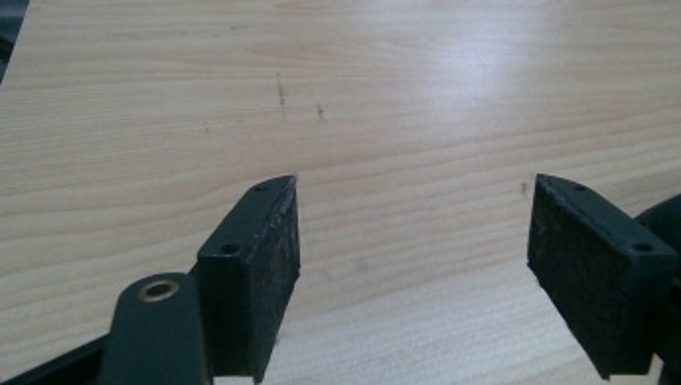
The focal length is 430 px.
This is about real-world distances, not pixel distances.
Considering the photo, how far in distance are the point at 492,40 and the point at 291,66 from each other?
15.3 cm

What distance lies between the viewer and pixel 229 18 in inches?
11.88

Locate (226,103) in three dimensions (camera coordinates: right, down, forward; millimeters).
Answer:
(-65, -51, 250)

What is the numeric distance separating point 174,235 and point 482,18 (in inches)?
10.83

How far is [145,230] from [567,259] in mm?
175

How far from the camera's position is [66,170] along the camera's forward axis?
215 millimetres

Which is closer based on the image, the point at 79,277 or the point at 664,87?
the point at 79,277

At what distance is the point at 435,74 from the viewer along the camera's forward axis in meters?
0.28

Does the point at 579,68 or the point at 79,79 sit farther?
the point at 579,68

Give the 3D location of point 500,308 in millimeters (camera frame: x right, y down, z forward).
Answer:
(69, 50, 182)

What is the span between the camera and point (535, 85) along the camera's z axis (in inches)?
10.97

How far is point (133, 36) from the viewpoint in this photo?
0.928 ft

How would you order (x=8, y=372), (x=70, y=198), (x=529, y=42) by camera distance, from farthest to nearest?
(x=529, y=42)
(x=70, y=198)
(x=8, y=372)

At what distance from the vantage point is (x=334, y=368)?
165mm

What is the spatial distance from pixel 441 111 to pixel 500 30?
11.4cm

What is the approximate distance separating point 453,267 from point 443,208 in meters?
0.03

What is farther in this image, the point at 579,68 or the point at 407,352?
the point at 579,68

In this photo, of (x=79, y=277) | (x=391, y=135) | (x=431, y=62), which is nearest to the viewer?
(x=79, y=277)

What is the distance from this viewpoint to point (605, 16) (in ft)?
1.13

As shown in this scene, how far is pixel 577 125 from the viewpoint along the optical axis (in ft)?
0.84

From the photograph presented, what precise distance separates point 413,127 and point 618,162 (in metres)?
0.12

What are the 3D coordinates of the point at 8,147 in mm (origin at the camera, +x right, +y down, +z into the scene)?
(-163, -23, 222)

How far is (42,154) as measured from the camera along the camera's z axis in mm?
219
